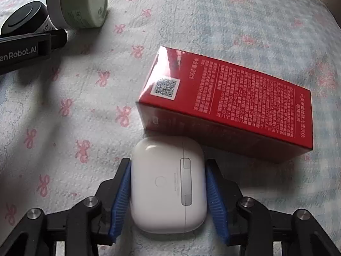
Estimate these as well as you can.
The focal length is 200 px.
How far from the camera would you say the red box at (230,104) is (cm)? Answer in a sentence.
The red box at (230,104) is at a depth of 10.2 cm.
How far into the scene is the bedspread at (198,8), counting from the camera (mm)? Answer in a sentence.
From where the picture was taken, the bedspread at (198,8) is about 199 mm away.
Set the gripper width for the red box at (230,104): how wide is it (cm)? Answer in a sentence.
To grasp the red box at (230,104), the gripper must open about 5.3 cm.
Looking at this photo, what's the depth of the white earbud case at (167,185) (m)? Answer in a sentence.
The estimated depth of the white earbud case at (167,185) from the camera is 0.101 m.
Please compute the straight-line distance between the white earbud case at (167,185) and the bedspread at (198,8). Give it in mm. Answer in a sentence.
Measured in 3D, the distance from the white earbud case at (167,185) to the bedspread at (198,8) is 191 mm.
